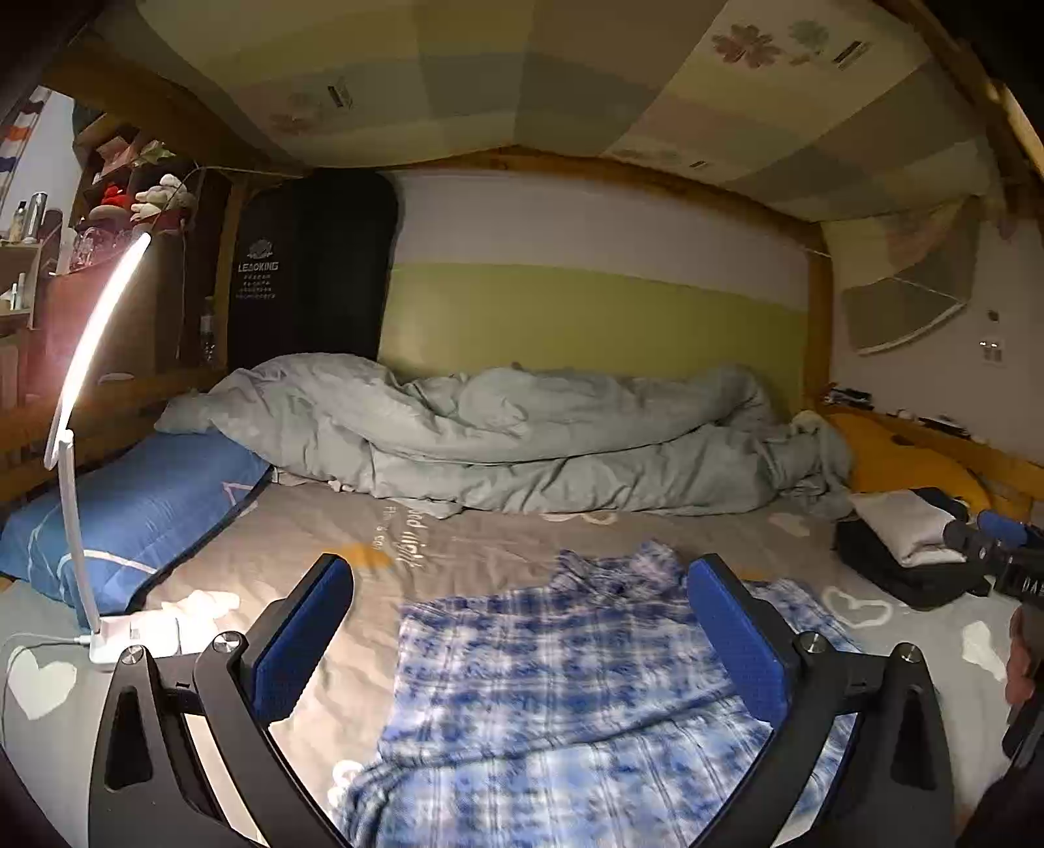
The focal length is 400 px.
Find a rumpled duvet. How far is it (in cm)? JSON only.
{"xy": [522, 438], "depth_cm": 77.0}
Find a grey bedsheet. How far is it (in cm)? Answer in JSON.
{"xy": [314, 542], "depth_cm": 58.4}
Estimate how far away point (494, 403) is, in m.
0.819
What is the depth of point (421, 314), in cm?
107.5
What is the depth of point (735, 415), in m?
1.048
